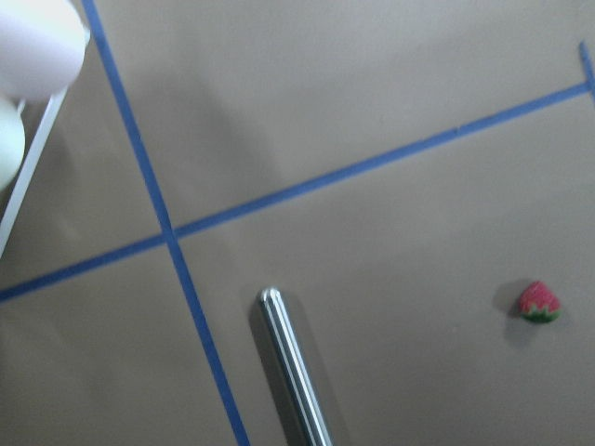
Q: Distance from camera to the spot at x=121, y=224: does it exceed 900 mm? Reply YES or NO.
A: NO
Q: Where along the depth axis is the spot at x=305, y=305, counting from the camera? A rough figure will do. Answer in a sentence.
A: The camera is separated from the spot at x=305, y=305 by 371 mm.
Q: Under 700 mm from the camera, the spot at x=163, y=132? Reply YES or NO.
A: YES
